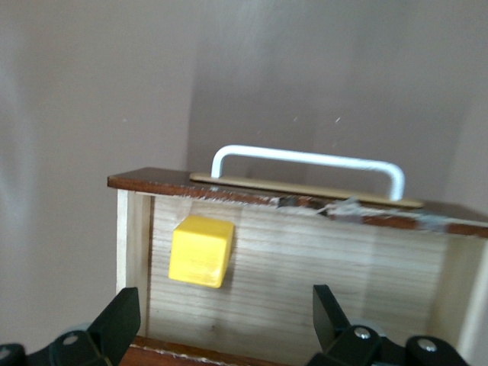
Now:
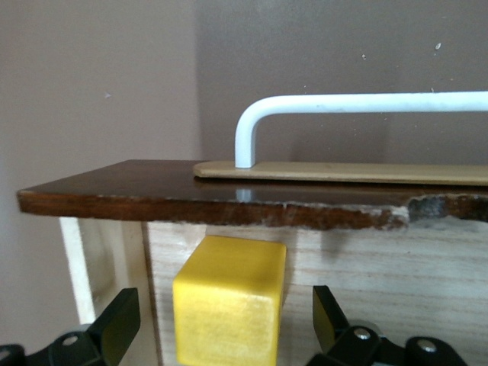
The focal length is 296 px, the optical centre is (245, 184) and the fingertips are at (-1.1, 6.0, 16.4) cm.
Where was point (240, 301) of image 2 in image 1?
[206, 242]
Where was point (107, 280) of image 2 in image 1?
[133, 232]
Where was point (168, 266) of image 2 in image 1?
[163, 232]
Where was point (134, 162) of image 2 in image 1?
[152, 168]
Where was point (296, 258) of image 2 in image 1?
[239, 231]
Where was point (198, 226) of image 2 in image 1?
[185, 209]
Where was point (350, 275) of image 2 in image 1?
[267, 243]
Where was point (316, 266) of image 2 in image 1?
[249, 237]
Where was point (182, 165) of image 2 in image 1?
[181, 173]
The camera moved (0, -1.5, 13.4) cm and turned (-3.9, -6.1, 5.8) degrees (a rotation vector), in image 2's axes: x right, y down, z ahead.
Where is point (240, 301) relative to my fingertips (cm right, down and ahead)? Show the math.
Same point in image 1: (206, 242)
Lens distortion: small
Without the rotation = (206, 242) rotated by (3.9, 6.1, -5.8) degrees = (243, 223)
Disparity in y = 223 − 301 = -78 px
Pixels from centre = 223 − 184 = 39 px
Depth = (focal length × move down − pixels from centre × move ahead) / disparity = (296 × (-1.5) − 39 × 13.4) / (-78) = (-444 − 522.6) / (-78) = -966.6 / (-78) = 12.4 cm
Right of the camera = (x − centre x) × depth / focal length = (240 − 245) × 12.4 / 296 = -0.2 cm
Down from the camera = (y − centre y) × depth / focal length = (301 − 184) × 12.4 / 296 = 4.9 cm
From the fingertips = (right, down, depth) − fingertips = (-0.2, 4.9, 12.4) − (-1.1, 6.0, 16.4) = (0.9, -1.1, -4.0) cm
Between the fingers? maybe
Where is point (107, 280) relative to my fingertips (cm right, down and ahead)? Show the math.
Same point in image 1: (133, 232)
Lens distortion: small
Without the rotation = (133, 232) rotated by (3.9, 6.1, -5.8) degrees = (173, 219)
Disparity in x = 173 − 107 = 66 px
Pixels from centre = 173 − 245 = -72 px
Depth = (focal length × move right − pixels from centre × move ahead) / disparity = (296 × 0 − (-72) × 13.4) / 66 = (0 − (-964.8)) / 66 = 964.8 / 66 = 14.6 cm
Right of the camera = (x − centre x) × depth / focal length = (107 − 245) × 14.6 / 296 = -6.8 cm
Down from the camera = (y − centre y) × depth / focal length = (280 − 184) × 14.6 / 296 = 4.7 cm
From the fingertips = (right, down, depth) − fingertips = (-6.8, 4.7, 14.6) − (-1.1, 6.0, 16.4) = (-5.7, -1.3, -1.8) cm
Between the fingers? no
